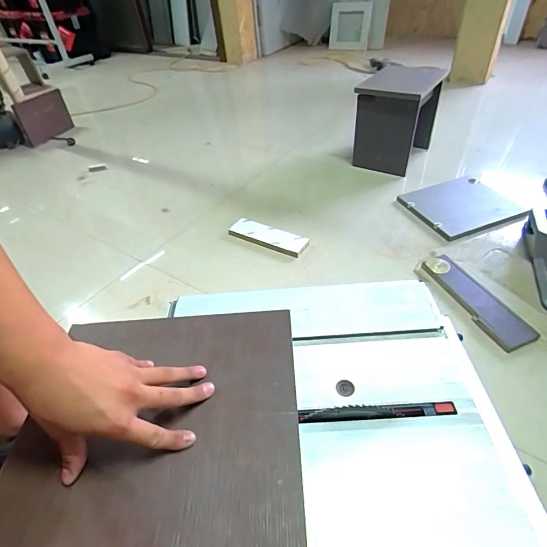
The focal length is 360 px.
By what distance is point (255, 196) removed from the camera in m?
1.314

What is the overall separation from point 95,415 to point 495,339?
2.645 ft

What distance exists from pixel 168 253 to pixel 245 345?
2.395ft

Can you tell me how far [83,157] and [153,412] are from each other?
1.694 m

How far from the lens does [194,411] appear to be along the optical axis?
1.269 ft

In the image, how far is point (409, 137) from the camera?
1265 mm

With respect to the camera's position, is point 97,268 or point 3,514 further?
point 97,268

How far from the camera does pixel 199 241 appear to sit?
1142 millimetres

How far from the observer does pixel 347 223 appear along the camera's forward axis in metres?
1.135

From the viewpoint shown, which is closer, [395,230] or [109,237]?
[395,230]

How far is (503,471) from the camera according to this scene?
1.117 feet

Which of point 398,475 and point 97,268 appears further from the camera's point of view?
point 97,268

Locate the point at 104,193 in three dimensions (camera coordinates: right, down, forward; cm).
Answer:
(-68.6, -32.4, 145.1)

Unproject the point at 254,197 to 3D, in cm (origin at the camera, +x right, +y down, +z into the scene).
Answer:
(-7.0, -27.6, 129.9)

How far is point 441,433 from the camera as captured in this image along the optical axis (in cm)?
37.1

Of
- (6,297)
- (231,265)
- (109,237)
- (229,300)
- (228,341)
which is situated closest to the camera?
(6,297)

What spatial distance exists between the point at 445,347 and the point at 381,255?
587mm

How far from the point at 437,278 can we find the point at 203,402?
2.467 ft

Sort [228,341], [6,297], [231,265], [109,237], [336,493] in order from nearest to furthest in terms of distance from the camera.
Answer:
[6,297] < [336,493] < [228,341] < [231,265] < [109,237]

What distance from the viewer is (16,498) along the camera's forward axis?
1.115ft

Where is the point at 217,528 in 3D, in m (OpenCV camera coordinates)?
(-0.048, 0.221, 0.310)

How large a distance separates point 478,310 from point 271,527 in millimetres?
725

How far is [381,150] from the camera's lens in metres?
1.343
